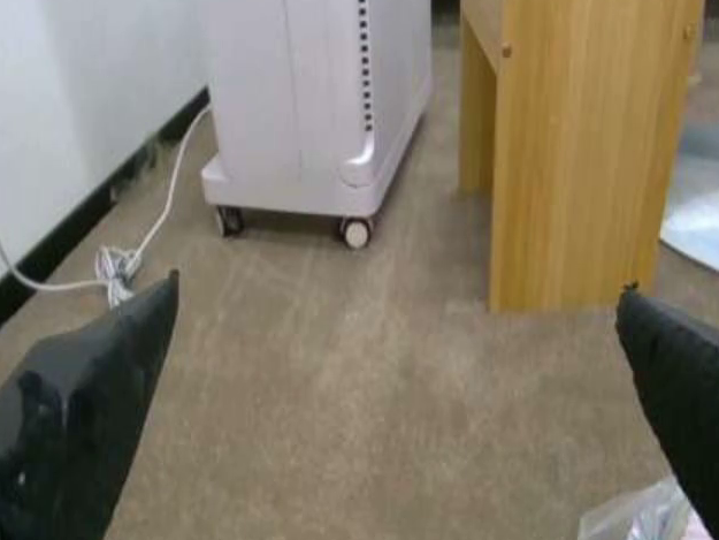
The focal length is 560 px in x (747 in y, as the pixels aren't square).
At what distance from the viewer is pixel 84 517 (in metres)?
0.089

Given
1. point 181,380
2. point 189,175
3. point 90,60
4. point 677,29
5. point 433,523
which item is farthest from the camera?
point 189,175

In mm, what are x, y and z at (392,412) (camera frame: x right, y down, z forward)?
(43, 138, 720)

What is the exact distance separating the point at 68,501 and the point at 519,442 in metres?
0.639

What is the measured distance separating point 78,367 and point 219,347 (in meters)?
0.784

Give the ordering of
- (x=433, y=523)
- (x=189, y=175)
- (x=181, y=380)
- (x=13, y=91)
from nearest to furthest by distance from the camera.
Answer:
(x=433, y=523) → (x=181, y=380) → (x=13, y=91) → (x=189, y=175)

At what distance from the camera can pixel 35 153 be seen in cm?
101.7

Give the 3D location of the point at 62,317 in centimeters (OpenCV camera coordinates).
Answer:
(-50.3, 6.0, 94.3)

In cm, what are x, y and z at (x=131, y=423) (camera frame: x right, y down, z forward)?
(-4.3, 2.2, 10.5)

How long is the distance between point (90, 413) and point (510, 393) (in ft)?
2.240

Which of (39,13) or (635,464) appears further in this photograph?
(39,13)

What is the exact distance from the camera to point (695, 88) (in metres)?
1.352

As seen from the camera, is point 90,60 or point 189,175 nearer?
point 90,60

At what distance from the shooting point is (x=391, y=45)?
3.259 feet

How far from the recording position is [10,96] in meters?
0.968

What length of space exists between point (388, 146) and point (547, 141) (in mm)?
342

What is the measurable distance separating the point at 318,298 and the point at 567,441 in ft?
1.391

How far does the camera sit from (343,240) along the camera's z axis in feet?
3.397

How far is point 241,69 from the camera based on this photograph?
0.943 meters

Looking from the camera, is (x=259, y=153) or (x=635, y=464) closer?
(x=635, y=464)

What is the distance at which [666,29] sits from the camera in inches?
26.58

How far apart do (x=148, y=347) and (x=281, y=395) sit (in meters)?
0.665

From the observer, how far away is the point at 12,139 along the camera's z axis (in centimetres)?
97.1
